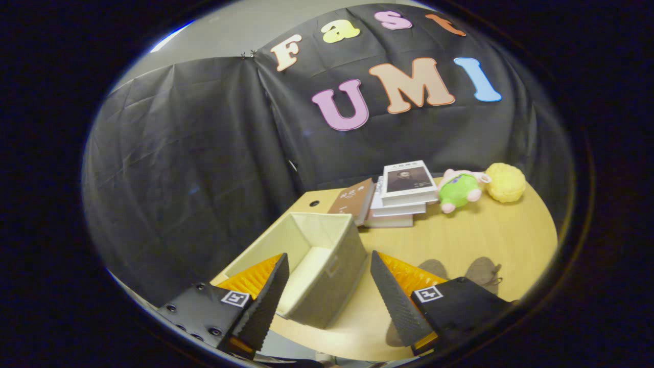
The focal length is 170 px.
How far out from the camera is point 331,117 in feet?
2.872

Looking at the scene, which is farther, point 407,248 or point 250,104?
point 250,104

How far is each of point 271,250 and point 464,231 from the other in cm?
52.4

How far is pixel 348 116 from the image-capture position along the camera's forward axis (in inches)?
32.74

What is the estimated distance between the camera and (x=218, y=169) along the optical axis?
2.327 ft

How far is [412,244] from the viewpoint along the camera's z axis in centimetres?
39.6

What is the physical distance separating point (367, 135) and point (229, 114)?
2.667 feet

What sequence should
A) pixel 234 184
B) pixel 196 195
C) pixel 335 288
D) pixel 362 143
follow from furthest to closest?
1. pixel 362 143
2. pixel 234 184
3. pixel 196 195
4. pixel 335 288

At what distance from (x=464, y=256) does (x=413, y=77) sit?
84.8 centimetres

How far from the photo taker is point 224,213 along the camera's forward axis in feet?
2.327

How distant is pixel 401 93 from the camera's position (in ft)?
2.065

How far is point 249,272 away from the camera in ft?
0.326

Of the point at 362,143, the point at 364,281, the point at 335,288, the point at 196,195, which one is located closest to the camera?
the point at 335,288

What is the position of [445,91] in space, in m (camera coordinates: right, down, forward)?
(0.538, -0.535, 0.506)

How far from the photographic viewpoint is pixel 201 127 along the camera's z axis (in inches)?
24.44

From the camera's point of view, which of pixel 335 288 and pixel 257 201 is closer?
pixel 335 288

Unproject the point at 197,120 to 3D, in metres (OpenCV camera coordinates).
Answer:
(-0.705, -0.427, 0.599)

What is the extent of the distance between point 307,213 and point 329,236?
3.66 inches

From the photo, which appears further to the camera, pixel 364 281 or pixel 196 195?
pixel 196 195

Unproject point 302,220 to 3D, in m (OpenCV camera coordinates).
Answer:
(-0.077, 0.091, 0.439)

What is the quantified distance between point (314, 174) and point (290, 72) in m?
0.823

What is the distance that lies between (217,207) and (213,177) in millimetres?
171

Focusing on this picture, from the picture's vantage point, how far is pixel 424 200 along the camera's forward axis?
0.429 m
